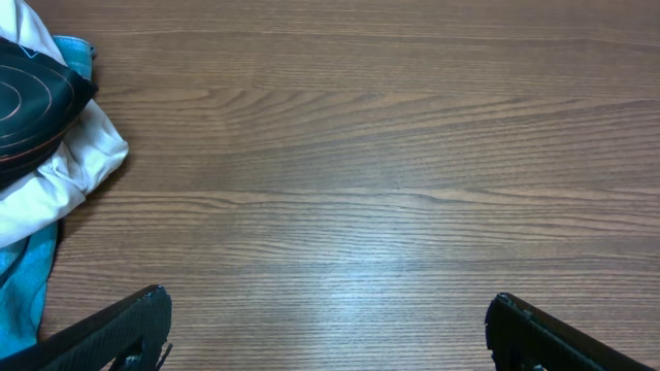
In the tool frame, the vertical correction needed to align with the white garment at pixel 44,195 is 43 mm down.
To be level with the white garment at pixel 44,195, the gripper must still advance 149 mm.
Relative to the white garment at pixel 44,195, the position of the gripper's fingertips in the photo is lower.
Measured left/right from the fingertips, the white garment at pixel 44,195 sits 214 mm to the left.
